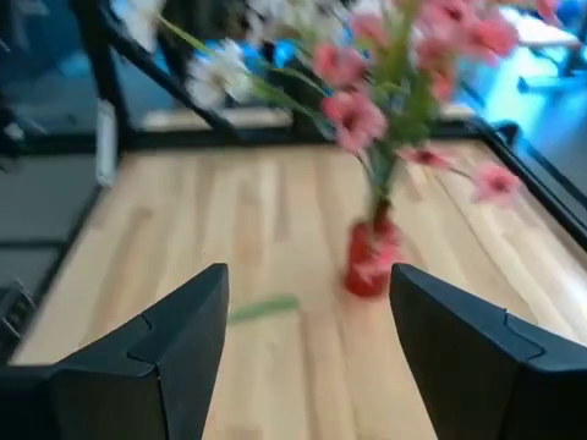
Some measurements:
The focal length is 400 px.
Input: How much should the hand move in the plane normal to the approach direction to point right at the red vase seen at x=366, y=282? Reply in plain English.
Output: Go 9.2 cm to the right and 19.0 cm down.
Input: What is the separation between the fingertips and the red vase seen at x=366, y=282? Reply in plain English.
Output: The red vase seen at x=366, y=282 is 39.0 cm away.
